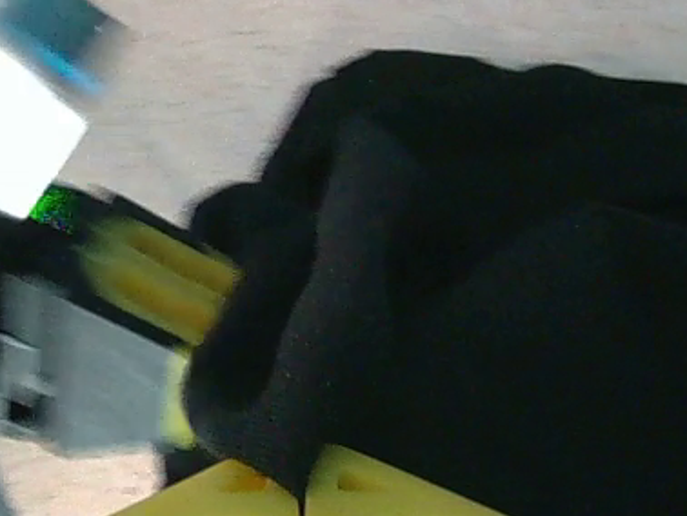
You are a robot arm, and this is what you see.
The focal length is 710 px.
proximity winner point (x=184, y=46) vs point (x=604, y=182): point (x=604, y=182)
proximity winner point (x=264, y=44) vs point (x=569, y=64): point (x=569, y=64)
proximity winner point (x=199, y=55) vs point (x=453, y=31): point (x=453, y=31)
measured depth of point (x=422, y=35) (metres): 0.400
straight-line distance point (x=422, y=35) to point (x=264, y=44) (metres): 0.110
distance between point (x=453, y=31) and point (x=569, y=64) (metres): 0.070
